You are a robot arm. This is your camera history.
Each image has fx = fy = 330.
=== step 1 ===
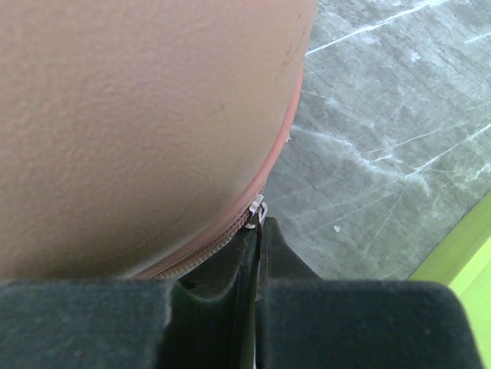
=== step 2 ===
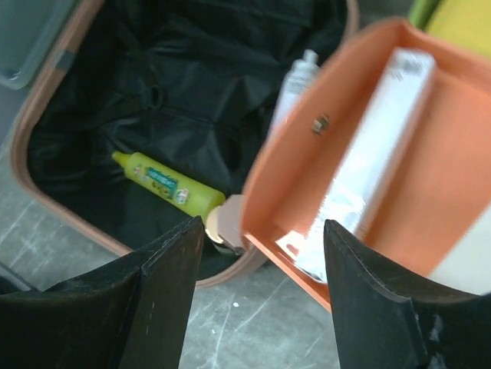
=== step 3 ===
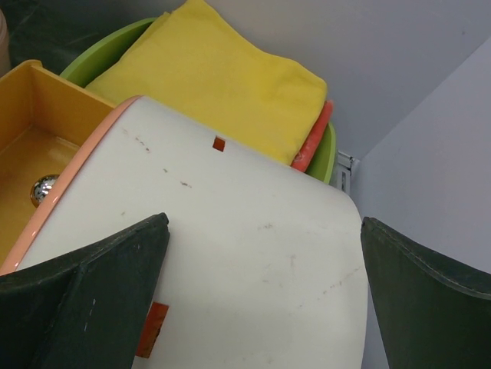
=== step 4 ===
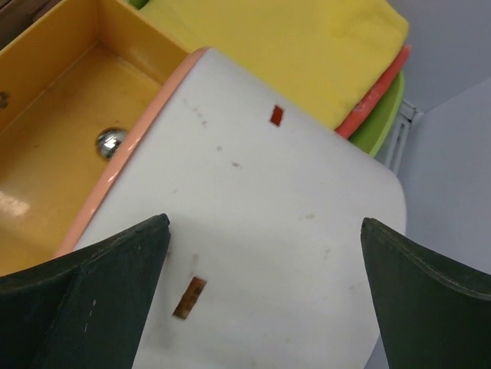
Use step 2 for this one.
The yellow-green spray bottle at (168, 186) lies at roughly 475 millimetres from the camera.
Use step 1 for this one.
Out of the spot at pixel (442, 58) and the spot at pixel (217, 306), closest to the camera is the spot at pixel (217, 306).
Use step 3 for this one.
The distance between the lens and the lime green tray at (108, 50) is 458 millimetres.
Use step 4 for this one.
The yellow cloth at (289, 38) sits 414 millimetres from the camera.
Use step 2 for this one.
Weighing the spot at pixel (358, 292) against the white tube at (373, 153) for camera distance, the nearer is the spot at pixel (358, 292).
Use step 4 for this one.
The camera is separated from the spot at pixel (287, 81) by 399 millimetres.
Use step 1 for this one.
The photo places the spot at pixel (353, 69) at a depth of 250 millimetres.
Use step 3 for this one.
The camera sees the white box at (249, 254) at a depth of 174 millimetres.
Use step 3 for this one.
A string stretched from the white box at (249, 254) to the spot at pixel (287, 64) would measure 403 millimetres.
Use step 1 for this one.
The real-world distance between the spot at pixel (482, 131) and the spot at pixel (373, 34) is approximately 116 millimetres.
